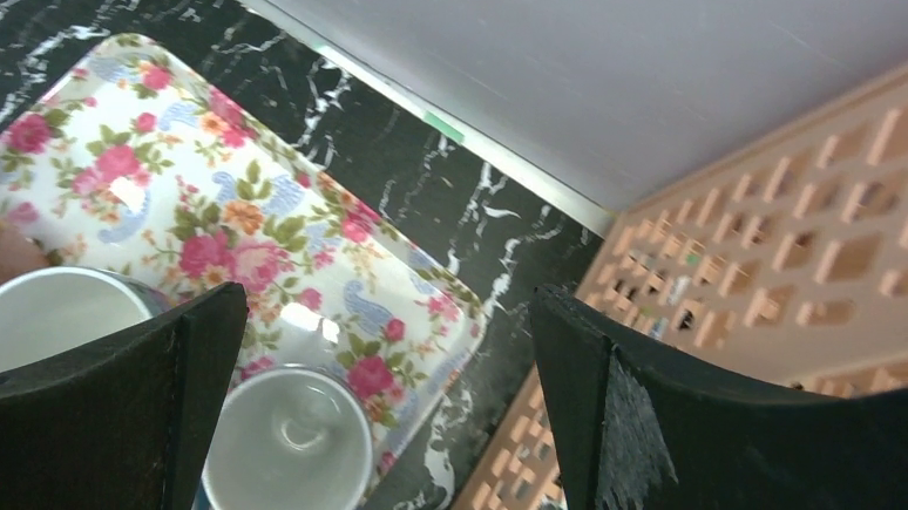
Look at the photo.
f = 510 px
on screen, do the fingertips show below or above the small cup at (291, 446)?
above
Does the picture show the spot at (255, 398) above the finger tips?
no
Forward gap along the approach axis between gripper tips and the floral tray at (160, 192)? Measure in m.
about 0.14 metres
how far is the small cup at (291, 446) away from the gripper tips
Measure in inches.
about 7 inches
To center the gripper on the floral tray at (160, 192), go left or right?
left
